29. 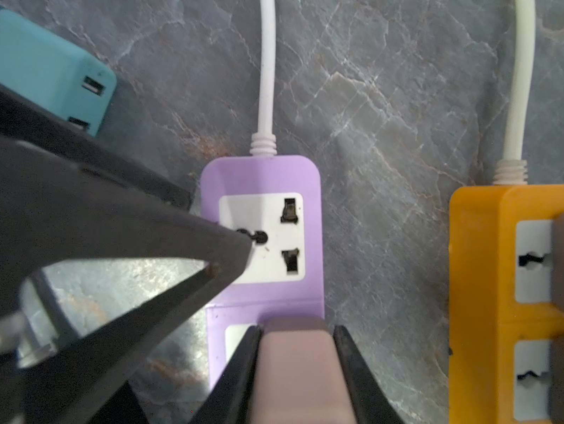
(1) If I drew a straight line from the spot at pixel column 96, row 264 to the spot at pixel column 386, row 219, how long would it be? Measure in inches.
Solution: 6.1 inches.
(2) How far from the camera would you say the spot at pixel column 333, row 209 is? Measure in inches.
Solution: 5.0 inches.
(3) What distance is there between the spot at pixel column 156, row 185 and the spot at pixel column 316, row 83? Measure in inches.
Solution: 3.6 inches.
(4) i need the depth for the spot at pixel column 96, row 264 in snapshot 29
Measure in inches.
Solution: 5.1 inches.
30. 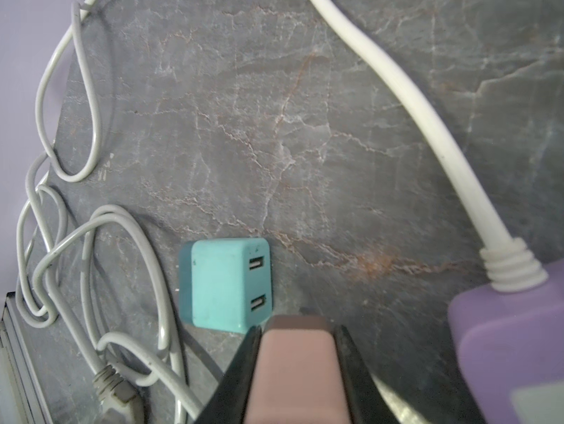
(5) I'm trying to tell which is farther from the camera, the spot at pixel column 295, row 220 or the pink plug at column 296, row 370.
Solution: The spot at pixel column 295, row 220.
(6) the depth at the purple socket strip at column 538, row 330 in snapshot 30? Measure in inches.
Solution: 2.1 inches.
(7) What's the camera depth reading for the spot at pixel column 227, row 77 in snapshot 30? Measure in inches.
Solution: 6.1 inches.
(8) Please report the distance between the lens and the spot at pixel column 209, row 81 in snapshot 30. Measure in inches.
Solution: 6.5 inches.
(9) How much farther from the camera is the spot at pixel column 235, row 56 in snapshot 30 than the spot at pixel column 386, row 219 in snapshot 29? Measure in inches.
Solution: 1.0 inches.
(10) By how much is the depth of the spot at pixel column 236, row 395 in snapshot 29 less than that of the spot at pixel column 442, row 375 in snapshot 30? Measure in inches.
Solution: 1.0 inches.
